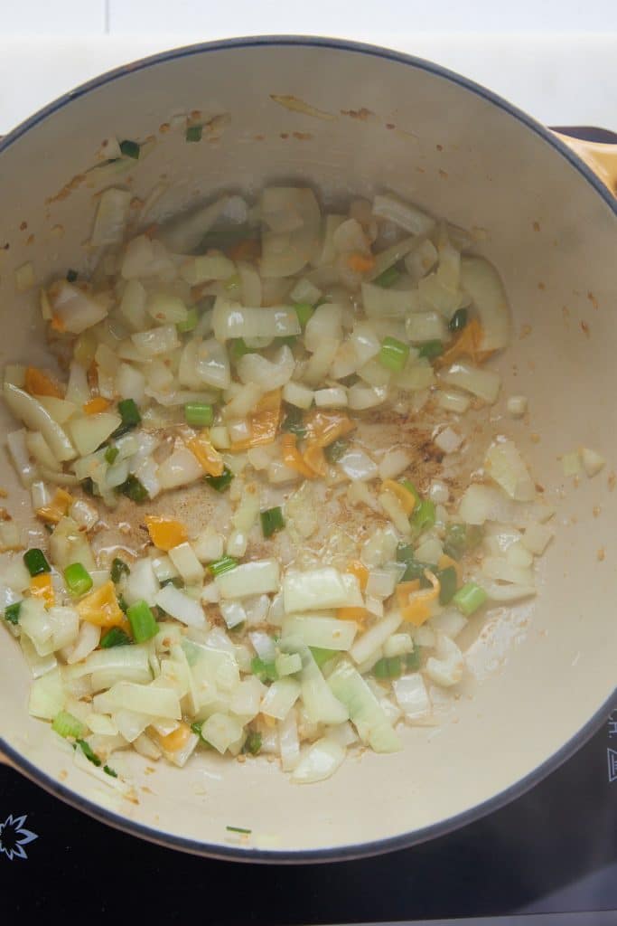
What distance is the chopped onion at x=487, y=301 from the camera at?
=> 39.6 centimetres.
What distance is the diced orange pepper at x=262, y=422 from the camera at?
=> 40.5 centimetres.
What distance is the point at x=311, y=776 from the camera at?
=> 37.7 centimetres.
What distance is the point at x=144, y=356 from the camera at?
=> 39.6 centimetres.
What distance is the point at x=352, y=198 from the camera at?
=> 39.3 centimetres.
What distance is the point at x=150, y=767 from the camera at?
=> 37.5 centimetres.
